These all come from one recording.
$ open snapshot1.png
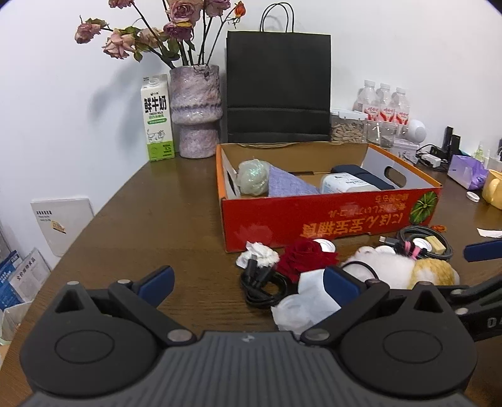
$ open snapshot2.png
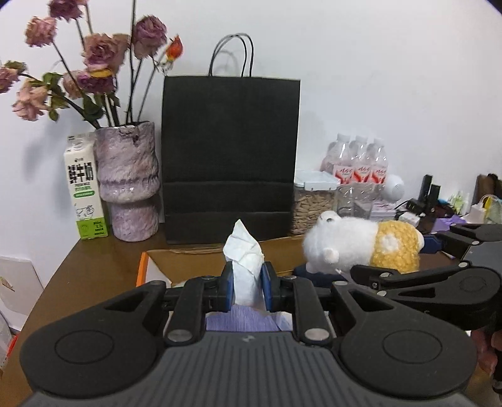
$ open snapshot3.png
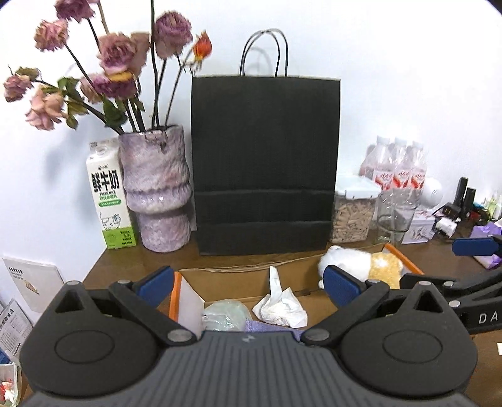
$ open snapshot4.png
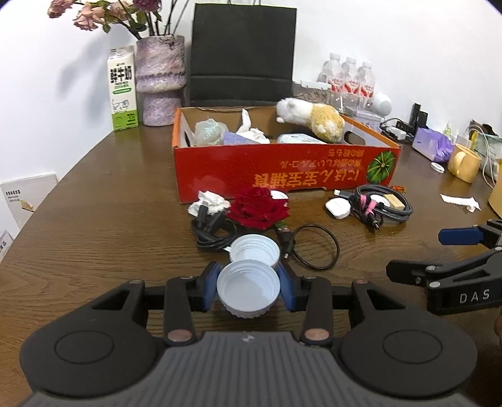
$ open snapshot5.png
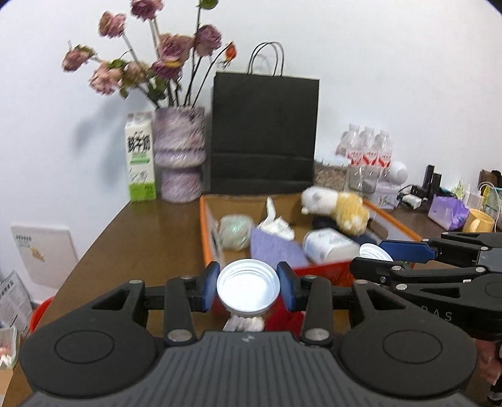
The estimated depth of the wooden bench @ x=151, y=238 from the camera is 42.1 centimetres.
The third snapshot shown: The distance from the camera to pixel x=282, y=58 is 41.4 centimetres.
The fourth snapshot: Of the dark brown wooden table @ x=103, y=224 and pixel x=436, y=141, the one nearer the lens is the dark brown wooden table @ x=103, y=224.
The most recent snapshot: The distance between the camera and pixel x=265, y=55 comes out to 55.4 centimetres.
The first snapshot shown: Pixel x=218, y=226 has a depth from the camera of 32.2 centimetres.
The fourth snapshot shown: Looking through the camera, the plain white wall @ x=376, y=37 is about 54.0 centimetres away.
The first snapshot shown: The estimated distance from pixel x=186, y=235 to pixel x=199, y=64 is 41.0 centimetres.
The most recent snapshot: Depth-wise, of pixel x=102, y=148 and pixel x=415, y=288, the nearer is pixel x=415, y=288.
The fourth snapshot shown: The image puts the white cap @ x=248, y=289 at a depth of 13.2 centimetres.
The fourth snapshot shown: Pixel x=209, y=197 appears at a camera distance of 24.6 centimetres.
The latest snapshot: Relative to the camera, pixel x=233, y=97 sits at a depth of 50.3 centimetres.
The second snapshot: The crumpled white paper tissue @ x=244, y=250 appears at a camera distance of 14.7 centimetres.
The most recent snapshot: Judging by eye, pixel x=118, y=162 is 63.6 centimetres from the camera.
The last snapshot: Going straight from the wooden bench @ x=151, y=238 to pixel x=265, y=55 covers 55.8 centimetres.
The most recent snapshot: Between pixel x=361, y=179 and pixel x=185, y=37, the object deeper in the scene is pixel x=361, y=179.
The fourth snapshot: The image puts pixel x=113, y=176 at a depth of 32.8 centimetres.
